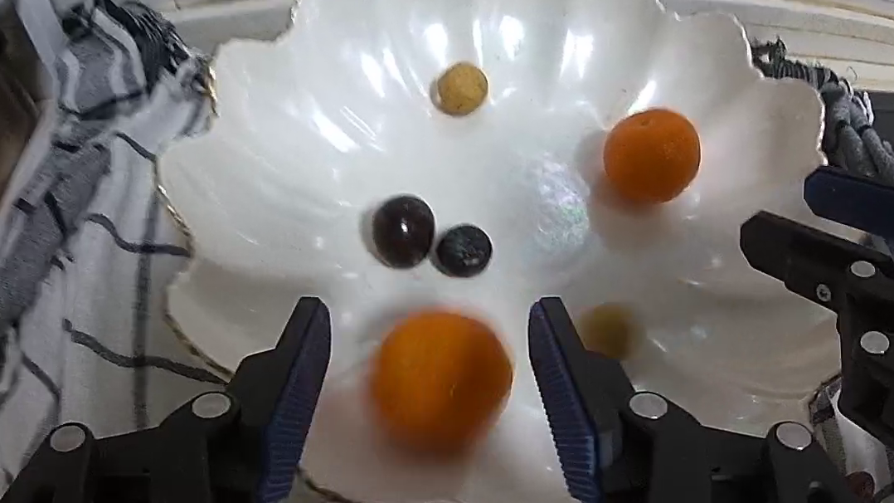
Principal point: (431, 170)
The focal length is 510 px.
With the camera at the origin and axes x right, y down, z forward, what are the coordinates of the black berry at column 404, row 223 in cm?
-0.9, 1.8, 20.0
